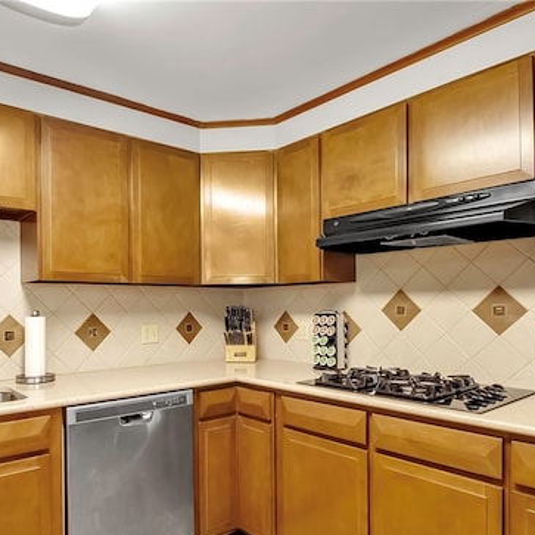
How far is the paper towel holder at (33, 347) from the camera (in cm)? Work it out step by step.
Edge pixels: (35, 310), (35, 384)
Real size ≈ 36.4 cm
Apparent size = 384 - 310 = 74 px
Focal length ≈ 470 px
Distance from the camera = focal length · real size / apparent size = 470 · 36.4 / 74 = 231.2 cm
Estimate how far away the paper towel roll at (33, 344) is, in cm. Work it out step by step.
Edge pixels: (35, 310), (35, 378)
Real size ≈ 32.9 cm
Apparent size = 378 - 310 = 68 px
Distance from the camera = focal length · real size / apparent size = 470 · 32.9 / 68 = 227.4 cm
